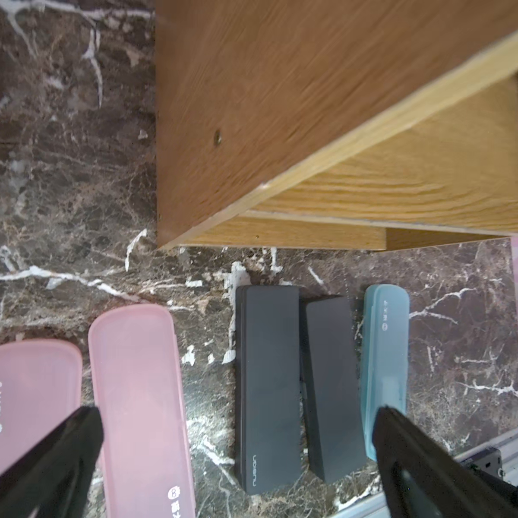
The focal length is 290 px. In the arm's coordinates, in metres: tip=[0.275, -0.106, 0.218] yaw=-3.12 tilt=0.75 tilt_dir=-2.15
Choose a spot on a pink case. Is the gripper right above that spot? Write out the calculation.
Pink case: at (134, 355)
Spot straight below the gripper: (140, 343)
Error right in the image ≈ -0.003 m
Error up in the image ≈ -0.010 m
Image right, in the arm's axes = (cos(yaw), sin(yaw)) = (cos(-3.12), sin(-3.12)) = (-1.000, -0.022)
Image up, in the arm's axes = (-sin(yaw), cos(yaw)) = (0.022, -1.000)
Move = error right * image right + error up * image up = -0.003 * (-1.000, -0.022) + (-0.010) * (0.022, -1.000) = (0.003, 0.010) m
New position = tip + move = (0.275, -0.106) + (0.003, 0.010) = (0.278, -0.096) m
Length of the move = sqrt(0.003^2 + 0.010^2) = 0.010 m
Lined up (within 0.02 m)? 0.010 < 0.02, so yes
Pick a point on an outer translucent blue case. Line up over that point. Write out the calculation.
Outer translucent blue case: at (385, 349)
Spot straight below the gripper: (140, 343)
Error right in the image ≈ 0.320 m
Error up in the image ≈ -0.030 m
Image right, in the arm's axes = (cos(yaw), sin(yaw)) = (cos(-3.12), sin(-3.12)) = (-1.000, -0.022)
Image up, in the arm's axes = (-sin(yaw), cos(yaw)) = (0.022, -1.000)
Move = error right * image right + error up * image up = 0.320 * (-1.000, -0.022) + (-0.030) * (0.022, -1.000) = (-0.321, 0.023) m
New position = tip + move = (0.275, -0.106) + (-0.321, 0.023) = (-0.046, -0.083) m
Length of the move = sqrt((-0.321)^2 + 0.023^2) = 0.322 m
Lined up before moving (within 0.02 m)? 0.322 >= 0.02, so no
